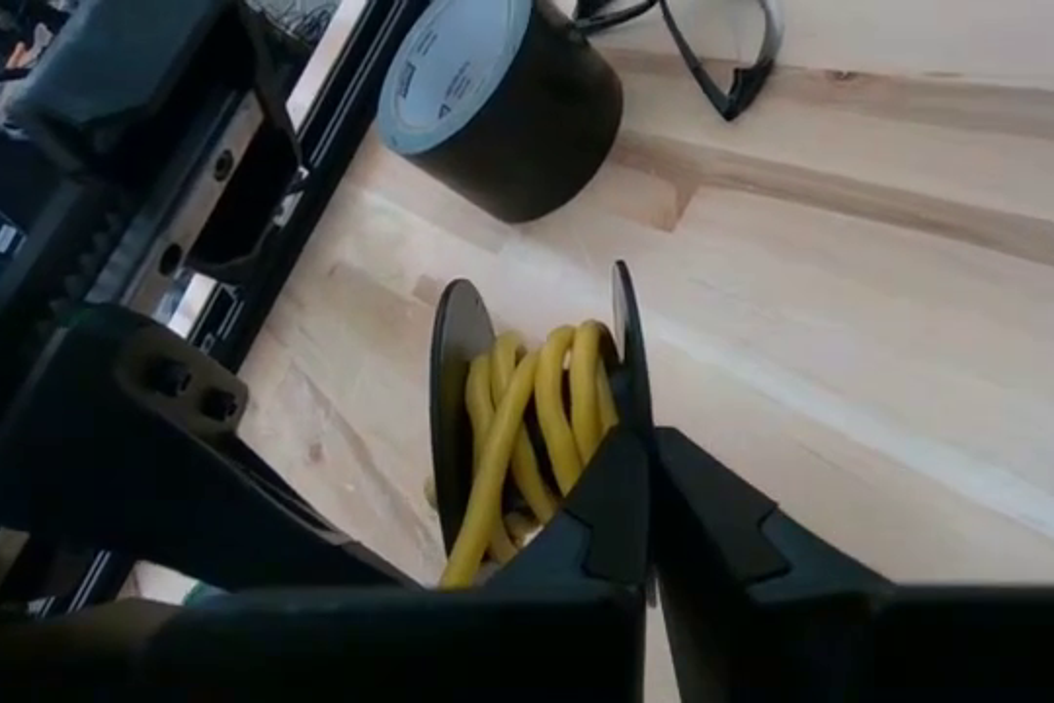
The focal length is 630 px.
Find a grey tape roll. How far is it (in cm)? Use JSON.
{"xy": [492, 100], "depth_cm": 27.1}
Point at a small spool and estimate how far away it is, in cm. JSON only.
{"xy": [457, 420], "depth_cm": 11.0}
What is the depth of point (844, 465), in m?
0.209
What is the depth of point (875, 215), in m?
0.229
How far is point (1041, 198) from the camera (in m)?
0.198
